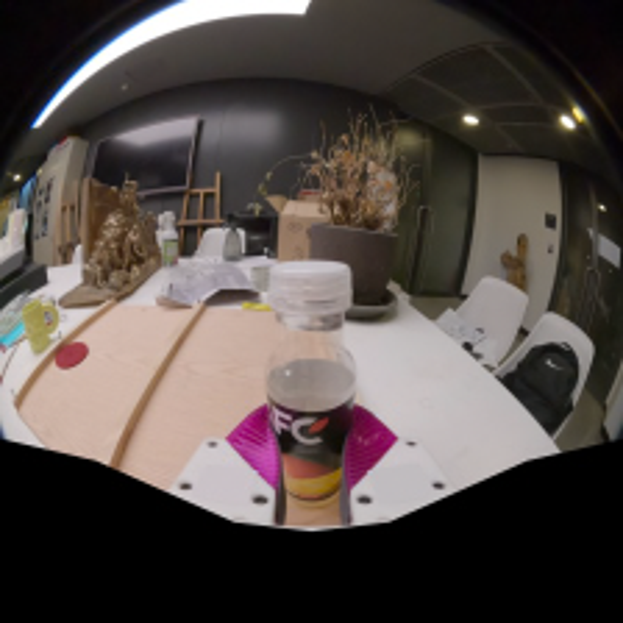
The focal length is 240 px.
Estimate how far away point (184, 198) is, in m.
2.078
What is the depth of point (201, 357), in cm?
34.9
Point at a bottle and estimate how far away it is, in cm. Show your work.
Pixel: (310, 374)
Endpoints: (268, 383), (354, 383)
Span in the image = 354 − 268 = 86 px
Real span ≈ 3.8 cm
Distance = focal length × real span / span in the image = 240 × 3.8 / 86 = 10.6 cm
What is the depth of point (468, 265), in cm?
343.8
